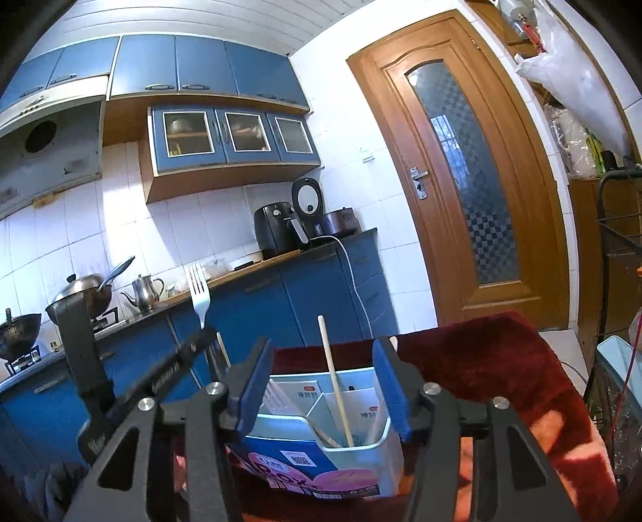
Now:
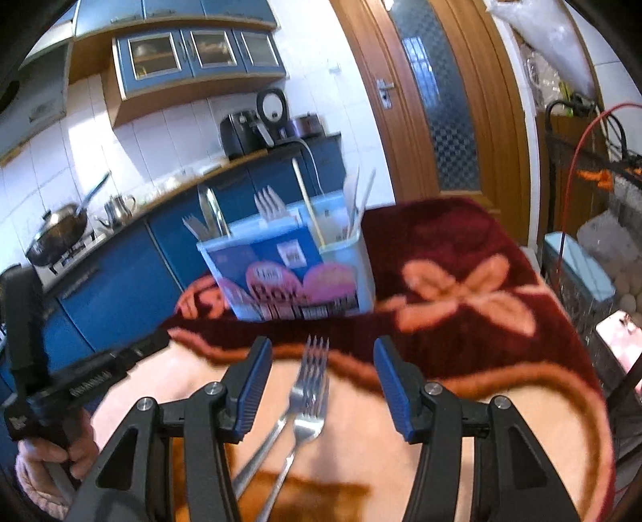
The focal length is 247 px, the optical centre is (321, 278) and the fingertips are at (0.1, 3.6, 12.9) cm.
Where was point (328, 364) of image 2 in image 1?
out of view
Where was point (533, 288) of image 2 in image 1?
[585, 449]
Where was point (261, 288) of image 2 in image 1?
[266, 468]
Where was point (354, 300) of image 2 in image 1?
[375, 490]
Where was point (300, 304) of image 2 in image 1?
[310, 489]
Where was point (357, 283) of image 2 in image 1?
[380, 477]
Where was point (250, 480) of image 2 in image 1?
out of view
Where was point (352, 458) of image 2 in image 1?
out of view
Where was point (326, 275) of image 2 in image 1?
[341, 477]
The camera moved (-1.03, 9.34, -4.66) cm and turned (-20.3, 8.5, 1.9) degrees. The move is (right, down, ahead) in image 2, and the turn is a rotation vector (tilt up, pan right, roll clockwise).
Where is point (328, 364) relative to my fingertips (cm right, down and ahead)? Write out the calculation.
In image 1: out of view, so can't triangulate
Depth: about 20.9 cm
Right of the camera: about 0.6 cm
Down from the camera: about 7.6 cm
Offset = (right, down, depth) - fingertips = (0.6, 7.6, 20.9) - (0.1, 3.6, 12.9) = (0.5, 4.0, 8.0) cm
Between the fingers? no
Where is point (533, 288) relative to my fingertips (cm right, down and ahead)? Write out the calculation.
In image 1: (585, 449)
Lens distortion: too large to triangulate
Depth: about 19.9 cm
Right of the camera: about 23.6 cm
Down from the camera: about 1.1 cm
Offset = (right, down, depth) - fingertips = (23.6, 1.1, 19.9) - (0.1, 3.6, 12.9) = (23.5, -2.5, 7.0) cm
Between the fingers? no
